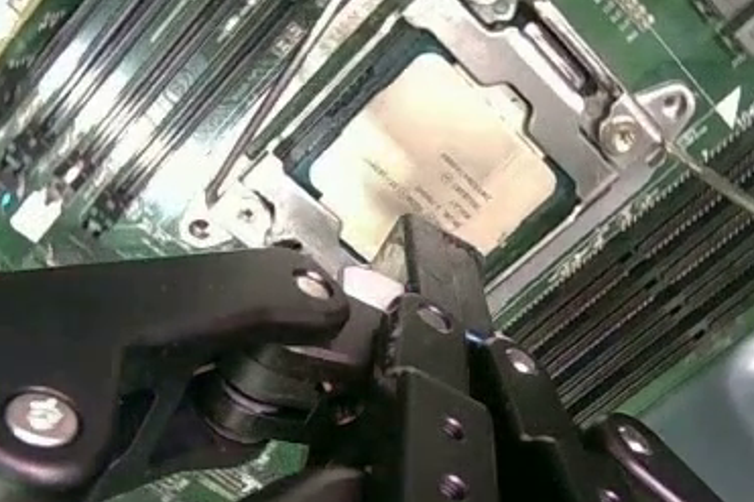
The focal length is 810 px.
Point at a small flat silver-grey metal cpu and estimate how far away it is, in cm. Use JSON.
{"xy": [433, 151], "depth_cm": 17.4}
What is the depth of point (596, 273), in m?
0.20
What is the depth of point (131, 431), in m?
0.10
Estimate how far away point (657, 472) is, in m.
0.12
